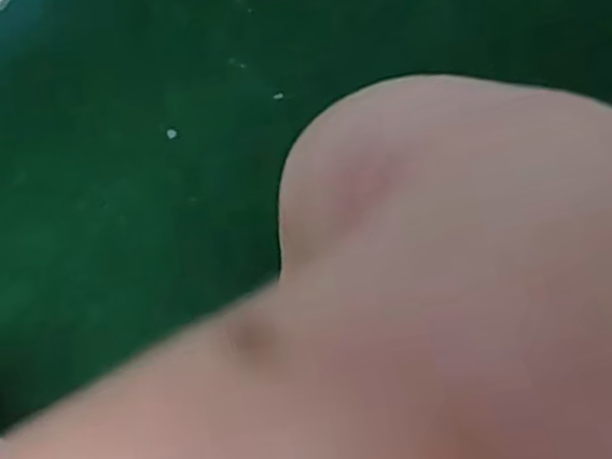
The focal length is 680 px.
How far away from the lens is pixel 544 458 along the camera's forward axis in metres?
0.261

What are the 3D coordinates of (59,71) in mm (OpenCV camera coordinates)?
(-121, -78, 313)

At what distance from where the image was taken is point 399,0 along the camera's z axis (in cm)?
35.1

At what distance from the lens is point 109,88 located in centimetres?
31.4

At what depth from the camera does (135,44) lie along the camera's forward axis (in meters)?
0.321

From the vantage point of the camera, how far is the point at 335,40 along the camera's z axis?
336 millimetres

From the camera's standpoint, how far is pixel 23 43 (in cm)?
31.3

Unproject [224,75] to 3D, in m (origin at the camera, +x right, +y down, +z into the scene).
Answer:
(-0.040, -0.076, 0.324)

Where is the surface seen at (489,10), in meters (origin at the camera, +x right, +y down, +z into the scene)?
(0.095, -0.117, 0.360)

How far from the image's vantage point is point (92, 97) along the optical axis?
312mm

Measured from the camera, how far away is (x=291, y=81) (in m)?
0.329

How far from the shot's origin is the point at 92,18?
321mm
